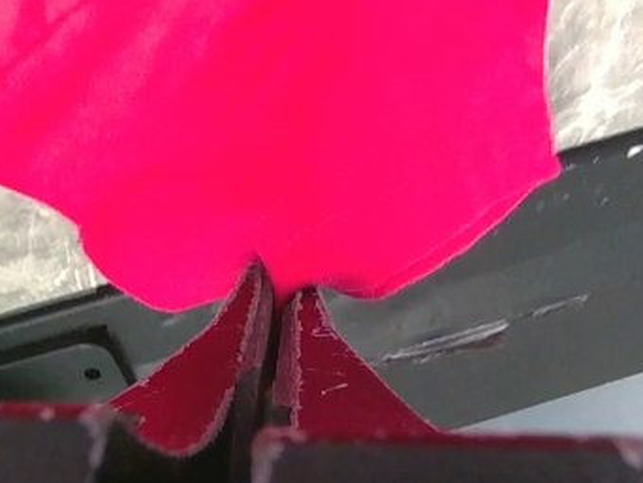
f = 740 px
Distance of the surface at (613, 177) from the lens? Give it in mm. 280
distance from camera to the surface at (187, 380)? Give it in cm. 9.0
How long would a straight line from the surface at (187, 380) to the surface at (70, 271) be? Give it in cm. 19.6
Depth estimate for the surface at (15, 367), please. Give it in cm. 28.3
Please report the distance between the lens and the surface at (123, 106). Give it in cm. 22.9
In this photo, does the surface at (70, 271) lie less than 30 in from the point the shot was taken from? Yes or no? yes
